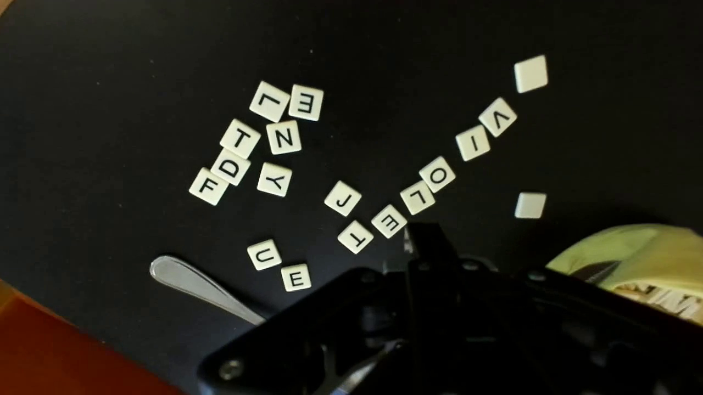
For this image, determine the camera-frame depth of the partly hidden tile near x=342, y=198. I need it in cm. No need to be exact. About 27cm.
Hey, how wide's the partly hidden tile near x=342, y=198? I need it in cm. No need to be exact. I'd say 2cm.
